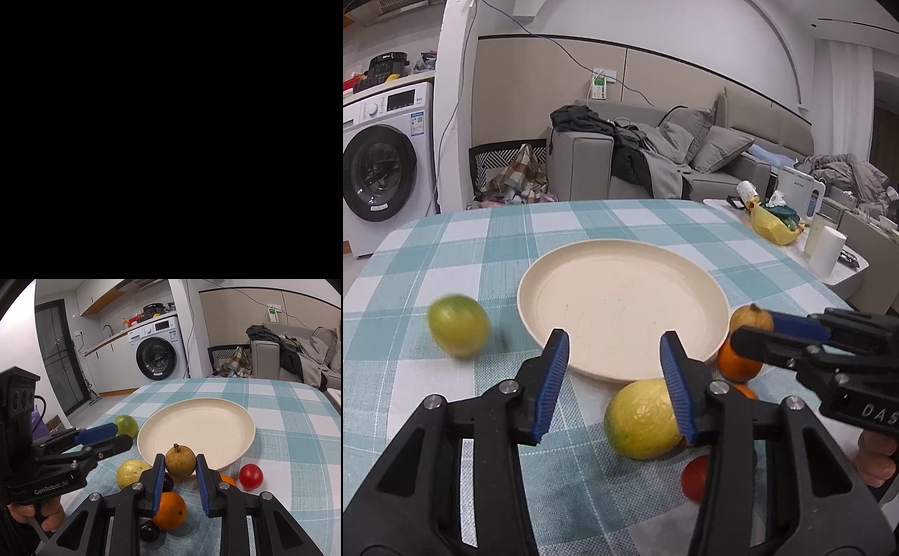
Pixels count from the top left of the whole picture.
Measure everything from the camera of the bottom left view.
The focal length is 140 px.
If I'm looking through this camera, how far away is the brown russet fruit @ (180, 461)?

10.7 centimeters.

Taking 10 centimeters as the threshold, is the yellow-green fruit @ (131, 472) beyond it from the camera?

Yes.

distance from camera to the washing machine @ (158, 353)?

151.0 centimeters.

